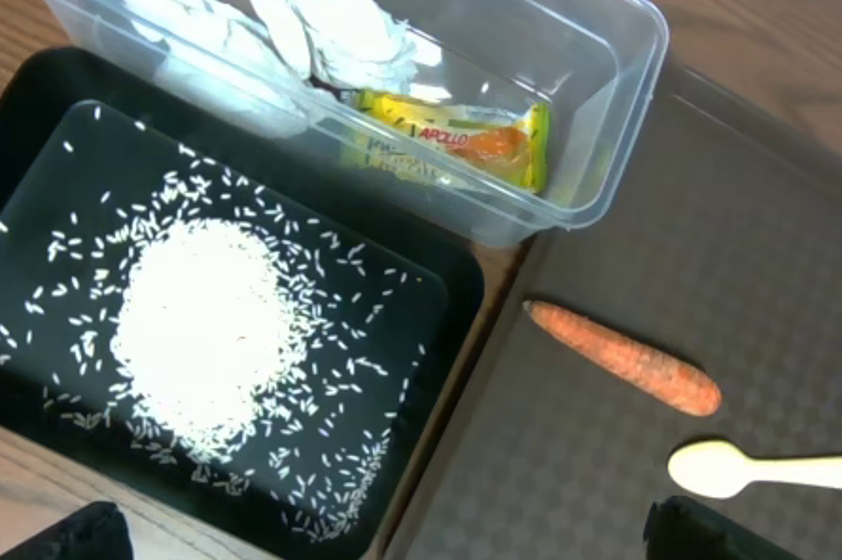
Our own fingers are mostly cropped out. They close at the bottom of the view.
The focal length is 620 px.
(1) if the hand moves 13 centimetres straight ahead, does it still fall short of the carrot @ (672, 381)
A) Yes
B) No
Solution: A
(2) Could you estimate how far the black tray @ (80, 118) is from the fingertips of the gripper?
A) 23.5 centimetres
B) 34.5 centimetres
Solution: B
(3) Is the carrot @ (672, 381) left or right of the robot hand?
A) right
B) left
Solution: A
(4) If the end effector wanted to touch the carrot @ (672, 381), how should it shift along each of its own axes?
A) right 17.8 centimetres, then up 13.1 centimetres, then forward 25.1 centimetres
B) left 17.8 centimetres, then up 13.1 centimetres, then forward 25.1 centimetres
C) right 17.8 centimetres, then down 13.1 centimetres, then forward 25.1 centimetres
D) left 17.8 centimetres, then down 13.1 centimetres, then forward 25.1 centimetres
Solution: C
